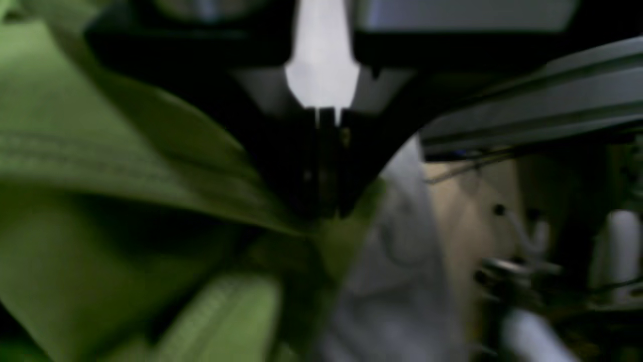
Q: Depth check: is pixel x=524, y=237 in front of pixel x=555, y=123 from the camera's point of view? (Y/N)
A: N
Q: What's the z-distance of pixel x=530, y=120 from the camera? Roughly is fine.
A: Depth: 0.2 metres.
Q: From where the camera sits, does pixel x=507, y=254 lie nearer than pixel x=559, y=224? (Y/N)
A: Y
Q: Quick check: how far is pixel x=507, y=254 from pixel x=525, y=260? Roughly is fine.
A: It's about 0.1 metres.
